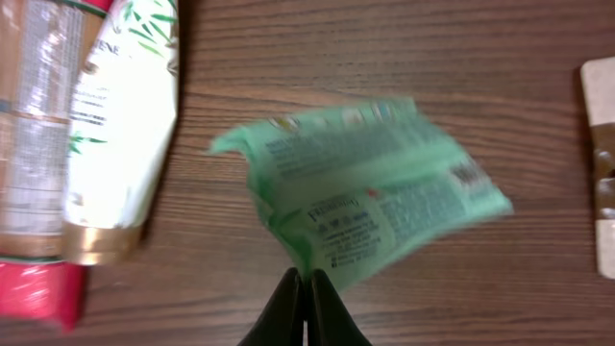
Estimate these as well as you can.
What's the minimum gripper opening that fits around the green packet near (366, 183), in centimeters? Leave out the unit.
15.4
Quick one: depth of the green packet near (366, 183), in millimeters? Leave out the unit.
233
